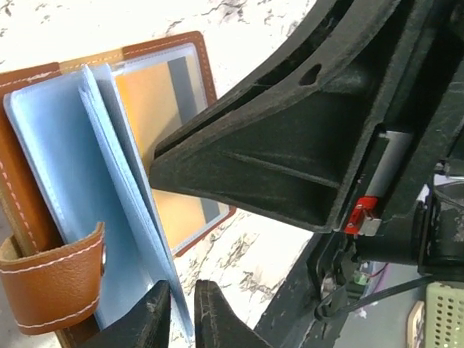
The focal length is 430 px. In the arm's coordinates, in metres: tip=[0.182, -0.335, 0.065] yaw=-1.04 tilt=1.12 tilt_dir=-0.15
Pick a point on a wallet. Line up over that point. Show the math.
Wallet: pixel (71, 119)
Going straight down, the gripper lands at: (80, 271)
Offset right in the image: about -0.031 m
Offset up in the image: about 0.055 m
Image right, in the arm's axes = (cos(yaw), sin(yaw)) = (cos(-1.04), sin(-1.04)) = (0.506, -0.862)
Image up, in the arm's axes = (-sin(yaw), cos(yaw)) = (0.862, 0.506)
Move = offset right * image right + offset up * image up = -0.031 * (0.506, -0.862) + 0.055 * (0.862, 0.506) = (0.032, 0.055) m
Target = tip + move = (0.182, -0.335) + (0.032, 0.055) = (0.214, -0.280) m
Distance to move = sqrt(0.032^2 + 0.055^2) = 0.064 m
Lined up before the move (within 0.02 m)? 0.064 >= 0.02, so no
